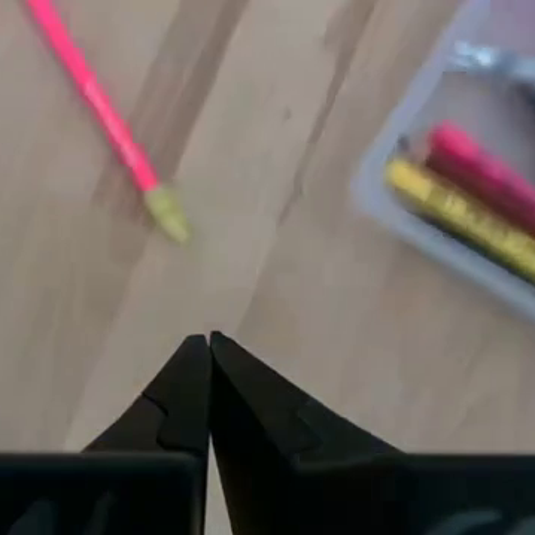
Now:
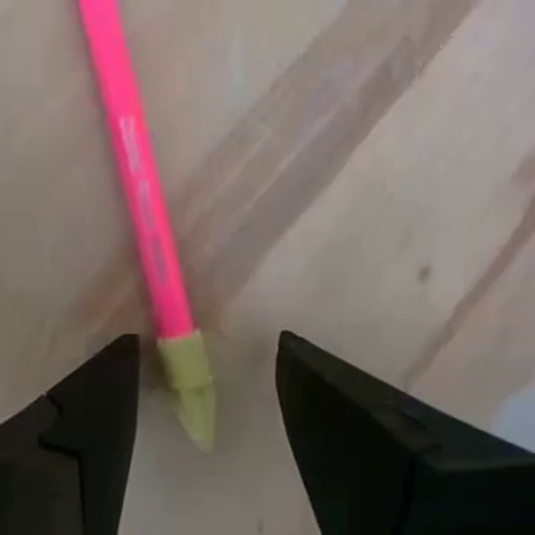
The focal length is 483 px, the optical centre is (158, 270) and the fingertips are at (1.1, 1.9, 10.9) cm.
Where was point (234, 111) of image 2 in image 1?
[145, 64]
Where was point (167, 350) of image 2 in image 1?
[146, 200]
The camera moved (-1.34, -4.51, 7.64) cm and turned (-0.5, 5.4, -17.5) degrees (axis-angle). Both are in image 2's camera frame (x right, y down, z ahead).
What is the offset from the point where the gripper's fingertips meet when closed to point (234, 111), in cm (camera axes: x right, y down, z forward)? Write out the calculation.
Same point in image 1: (145, 64)
Lens distortion: small
With the camera's turn undone = (145, 64) rotated by (0.5, -5.4, 17.5) degrees = (164, 58)
Disparity in x = 164 - 234 = -70 px
Pixels from centre = 164 - 158 = 6 px
Depth = (focal length × move right - pixels from centre × move ahead) / disparity = (483 × (-1.34) - 6 × 7.64) / (-70) = (-647.22 - 45.84) / (-70) = -693.06 / (-70) = 9.9 cm
Right of the camera = (x - centre x) × depth / focal length = (234 - 158) × 9.9 / 483 = 1.6 cm
Down from the camera = (y - centre y) × depth / focal length = (111 - 270) × 9.9 / 483 = -3.3 cm
From the fingertips = (right, down, depth) - fingertips = (1.6, -3.3, 9.9) - (1.1, 1.9, 10.9) = (0.5, -5.2, -1.0) cm
Between the fingers? no
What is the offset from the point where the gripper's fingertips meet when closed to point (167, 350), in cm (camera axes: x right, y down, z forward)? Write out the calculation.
Same point in image 1: (146, 200)
Lens distortion: small
With the camera's turn undone = (146, 200) rotated by (0.5, -5.4, 17.5) degrees = (123, 188)
Disparity in y = 188 - 350 = -162 px
Pixels from centre = 188 - 270 = -82 px
Depth = (focal length × move down - pixels from centre × move ahead) / disparity = (483 × (-4.51) - (-82) × 7.64) / (-162) = (-2178.33 - (-626.48)) / (-162) = -1551.85 / (-162) = 9.6 cm
Right of the camera = (x - centre x) × depth / focal length = (167 - 158) × 9.6 / 483 = 0.2 cm
Down from the camera = (y - centre y) × depth / focal length = (350 - 270) × 9.6 / 483 = 1.6 cm
From the fingertips = (right, down, depth) - fingertips = (0.2, 1.6, 9.6) - (1.1, 1.9, 10.9) = (-0.9, -0.3, -1.3) cm
Between the fingers? yes
